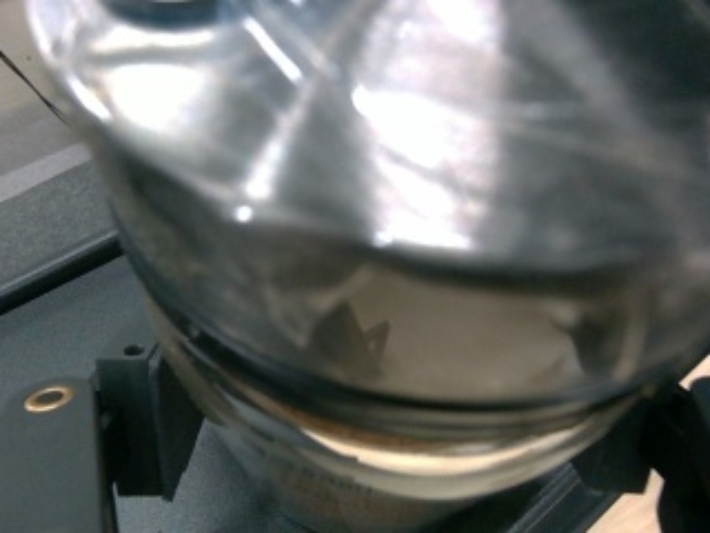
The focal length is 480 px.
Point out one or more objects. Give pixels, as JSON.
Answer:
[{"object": "jar", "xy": [402, 223]}]

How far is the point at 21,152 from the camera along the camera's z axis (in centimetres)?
149.7

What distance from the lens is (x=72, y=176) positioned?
146.1 centimetres

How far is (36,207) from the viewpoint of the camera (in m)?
1.38

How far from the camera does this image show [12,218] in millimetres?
1349

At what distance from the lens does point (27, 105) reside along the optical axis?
1.62 m
